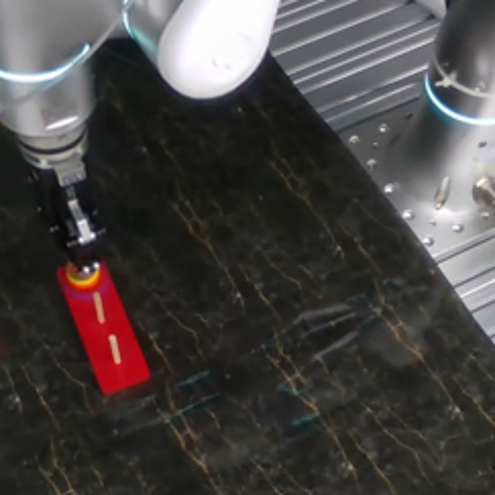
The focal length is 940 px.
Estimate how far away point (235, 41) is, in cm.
73.5
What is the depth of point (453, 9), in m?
1.008
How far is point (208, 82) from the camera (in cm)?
75.5
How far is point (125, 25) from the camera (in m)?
0.778
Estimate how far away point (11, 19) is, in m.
0.752
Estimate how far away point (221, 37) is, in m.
0.725
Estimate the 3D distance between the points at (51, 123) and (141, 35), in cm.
14.3
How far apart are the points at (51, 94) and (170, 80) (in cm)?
13.3
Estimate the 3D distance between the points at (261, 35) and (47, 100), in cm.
20.6
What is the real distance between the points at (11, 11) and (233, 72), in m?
0.182
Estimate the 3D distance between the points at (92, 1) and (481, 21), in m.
0.425
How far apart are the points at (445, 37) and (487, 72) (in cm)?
6.3
